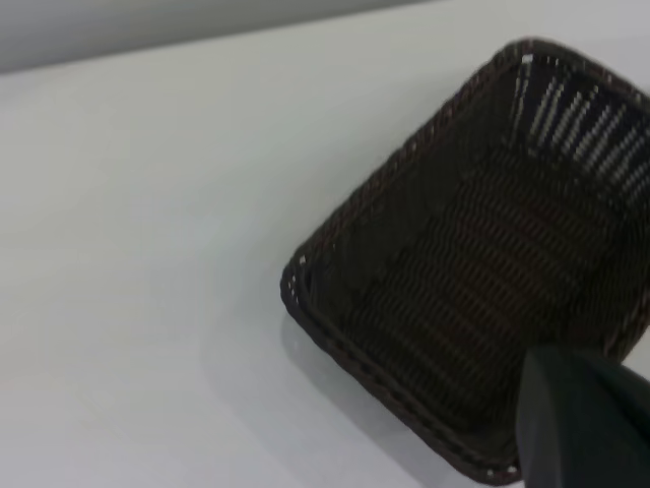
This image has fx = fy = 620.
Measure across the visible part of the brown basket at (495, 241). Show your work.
Actual span ≈ 20.3 cm
Edges: (400, 148), (627, 352)
Span in the image = √((627 - 400)² + (352 - 148)²) = 305 px
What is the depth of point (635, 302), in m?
0.41
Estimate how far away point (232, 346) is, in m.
0.49
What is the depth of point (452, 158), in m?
0.51
